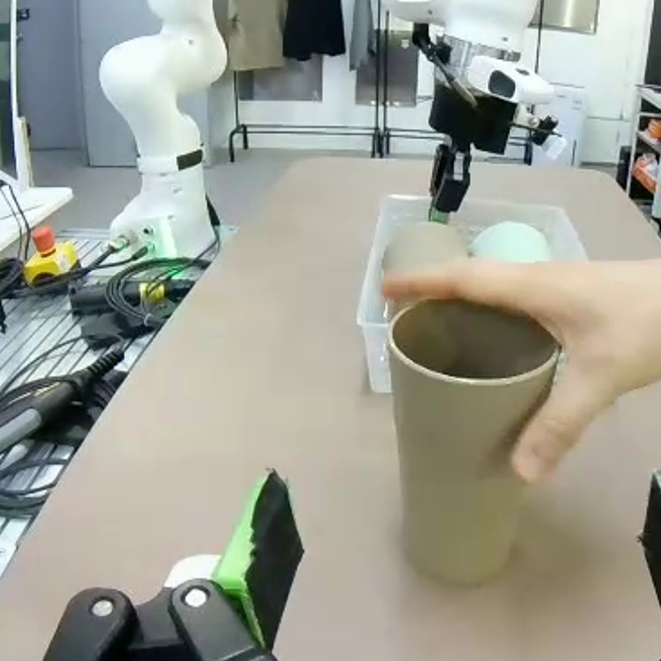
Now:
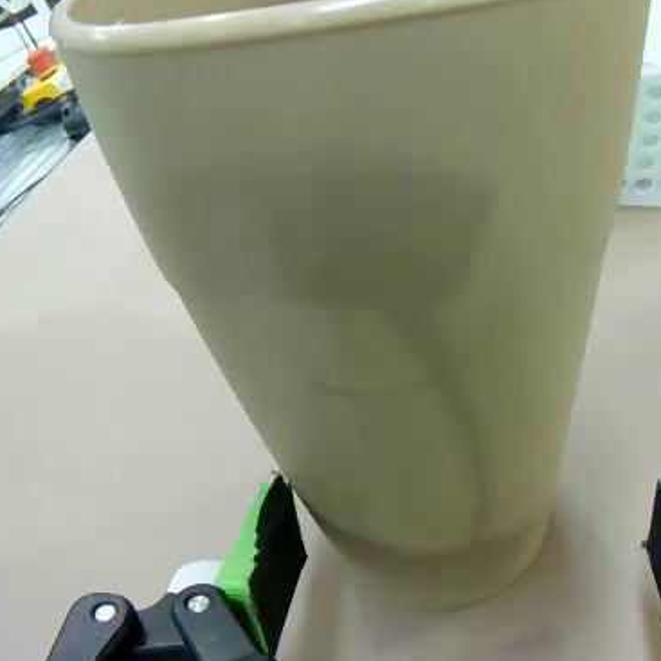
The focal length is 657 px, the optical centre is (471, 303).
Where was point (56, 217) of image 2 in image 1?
[170, 388]
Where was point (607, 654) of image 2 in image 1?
[552, 584]
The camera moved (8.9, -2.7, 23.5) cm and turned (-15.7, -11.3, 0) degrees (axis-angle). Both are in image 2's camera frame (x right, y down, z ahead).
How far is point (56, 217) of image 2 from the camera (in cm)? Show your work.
Same point in image 1: (170, 388)
Lens distortion: too large to triangulate
Depth ≈ 32.5 cm
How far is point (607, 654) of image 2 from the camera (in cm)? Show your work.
Same point in image 1: (552, 584)
Lens distortion: too large to triangulate
Depth ≈ 15.4 cm
